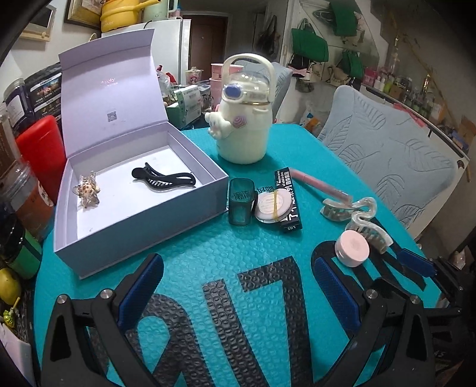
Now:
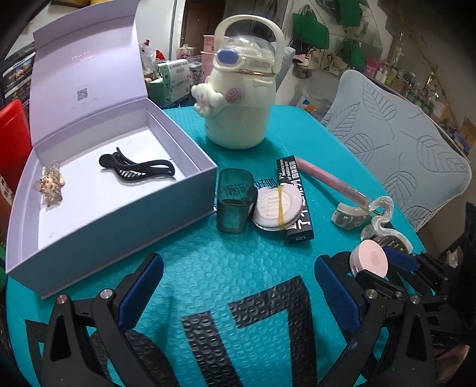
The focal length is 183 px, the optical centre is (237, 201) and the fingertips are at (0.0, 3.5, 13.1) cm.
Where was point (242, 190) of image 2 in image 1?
[247, 195]
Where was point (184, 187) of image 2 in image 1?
[202, 192]
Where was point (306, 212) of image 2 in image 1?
[295, 208]
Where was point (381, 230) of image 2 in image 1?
[359, 221]
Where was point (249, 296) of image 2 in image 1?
[252, 269]
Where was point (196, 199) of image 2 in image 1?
[212, 201]
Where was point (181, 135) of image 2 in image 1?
[199, 153]
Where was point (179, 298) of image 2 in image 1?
[201, 270]
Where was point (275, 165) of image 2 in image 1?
[274, 175]
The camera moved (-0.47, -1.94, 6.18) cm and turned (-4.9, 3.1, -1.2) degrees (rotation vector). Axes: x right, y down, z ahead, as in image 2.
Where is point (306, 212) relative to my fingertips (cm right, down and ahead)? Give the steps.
In image 1: (295, 208)
Lens distortion: small
Corrected for the turn = (295, 208) rotated by (4.9, -3.1, 1.2) degrees = (284, 193)
Parallax in x = 284 - 306 = -22 px
Pixels from centre = 284 - 237 = 47 px
Depth = (focal length * move right - pixels from centre * move ahead) / parallax = (183 * (-0.47) - 47 * 6.18) / (-22) = (-86.01 - 290.46) / (-22) = -376.47 / (-22) = 17.1 cm
Right of the camera: about 6.9 cm
Down from the camera: about 1.1 cm
From the fingertips = (right, down, depth) - fingertips = (6.9, 1.1, 17.1) - (0.0, 3.5, 13.1) = (6.9, -2.4, 4.0) cm
If I closed now, would that point be between the fingertips? no
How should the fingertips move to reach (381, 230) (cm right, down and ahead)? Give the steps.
In image 1: (359, 221)
Lens distortion: too large to triangulate
Depth by eye: about 15.6 cm
Right of the camera: about 16.3 cm
Down from the camera: about 3.3 cm
From the fingertips = (right, down, depth) - fingertips = (16.3, 3.3, 15.6) - (0.0, 3.5, 13.1) = (16.3, -0.2, 2.5) cm
If I closed now, would that point be between the fingertips? no
